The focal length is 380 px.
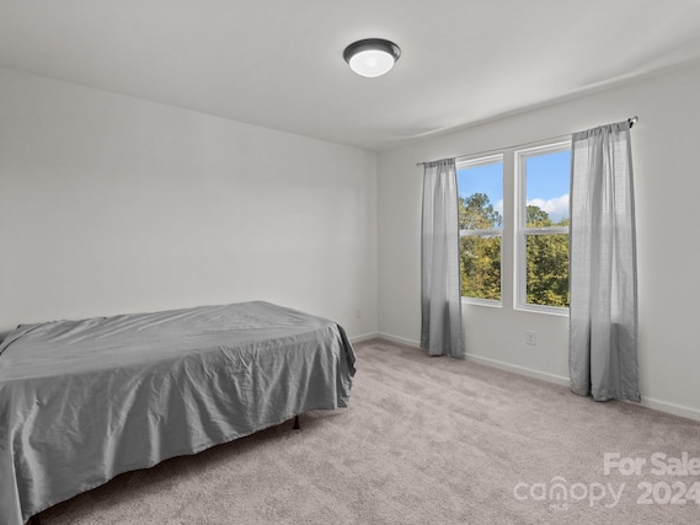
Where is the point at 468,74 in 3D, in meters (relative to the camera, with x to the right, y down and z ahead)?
(0.83, -1.33, 2.73)

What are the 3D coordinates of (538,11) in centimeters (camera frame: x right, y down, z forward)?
(97, -129, 201)

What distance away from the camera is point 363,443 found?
2410 millimetres

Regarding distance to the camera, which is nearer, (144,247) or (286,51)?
(286,51)

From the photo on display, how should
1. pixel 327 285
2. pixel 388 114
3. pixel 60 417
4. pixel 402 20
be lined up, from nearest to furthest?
pixel 60 417
pixel 402 20
pixel 388 114
pixel 327 285

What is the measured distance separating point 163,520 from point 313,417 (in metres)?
1.21

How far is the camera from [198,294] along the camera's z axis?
348 centimetres

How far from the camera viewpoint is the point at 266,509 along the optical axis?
180 cm

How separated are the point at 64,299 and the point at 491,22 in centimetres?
336

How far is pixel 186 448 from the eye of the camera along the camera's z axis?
204 centimetres

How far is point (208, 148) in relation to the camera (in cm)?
352

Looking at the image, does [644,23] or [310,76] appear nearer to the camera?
[644,23]

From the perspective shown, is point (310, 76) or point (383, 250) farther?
point (383, 250)

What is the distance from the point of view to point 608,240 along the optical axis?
9.92 feet

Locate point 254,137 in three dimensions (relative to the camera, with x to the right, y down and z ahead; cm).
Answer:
(-97, -127, 385)

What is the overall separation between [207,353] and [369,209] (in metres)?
3.24

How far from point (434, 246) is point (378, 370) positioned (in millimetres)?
1471

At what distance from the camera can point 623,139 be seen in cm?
295

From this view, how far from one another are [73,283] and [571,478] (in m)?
3.48

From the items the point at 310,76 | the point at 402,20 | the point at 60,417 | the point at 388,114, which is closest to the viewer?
the point at 60,417

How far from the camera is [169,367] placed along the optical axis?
201 cm

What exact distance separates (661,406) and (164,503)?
132 inches

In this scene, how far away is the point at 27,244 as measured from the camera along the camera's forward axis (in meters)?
2.63
